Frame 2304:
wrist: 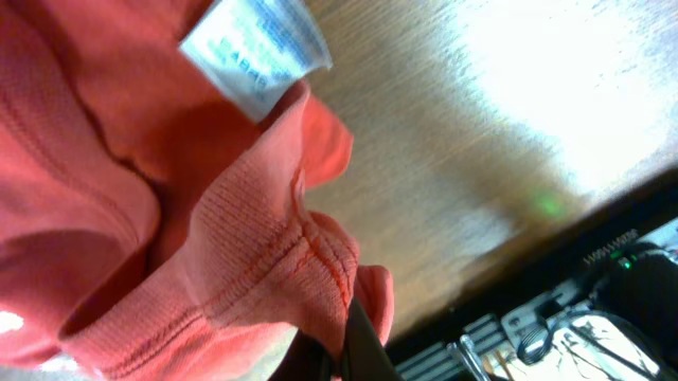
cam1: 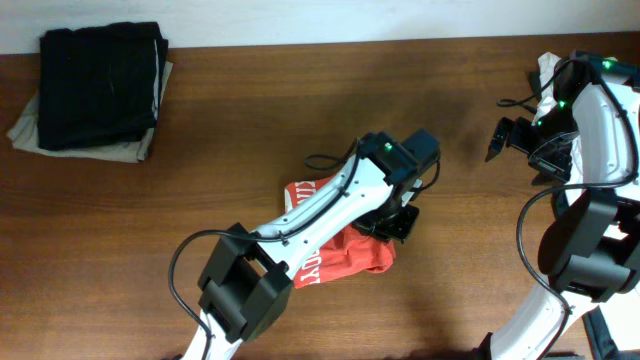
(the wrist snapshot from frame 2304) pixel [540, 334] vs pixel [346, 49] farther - pixel [540, 334]
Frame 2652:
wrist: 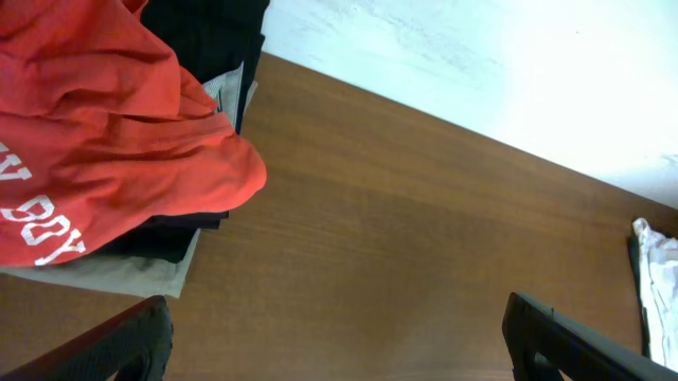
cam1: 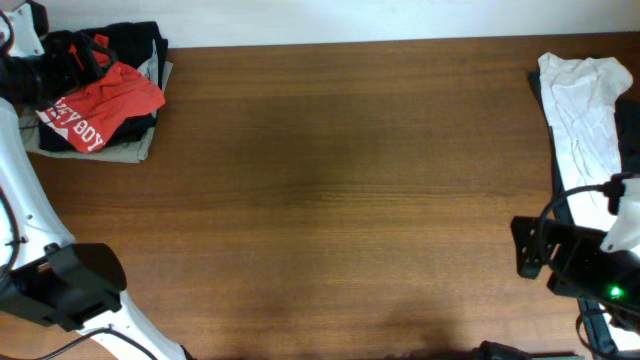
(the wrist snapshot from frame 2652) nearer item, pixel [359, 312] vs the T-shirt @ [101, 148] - the T-shirt @ [101, 148]
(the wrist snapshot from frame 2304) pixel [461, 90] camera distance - 0.189 metres
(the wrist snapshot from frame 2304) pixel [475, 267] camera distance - 0.271 metres
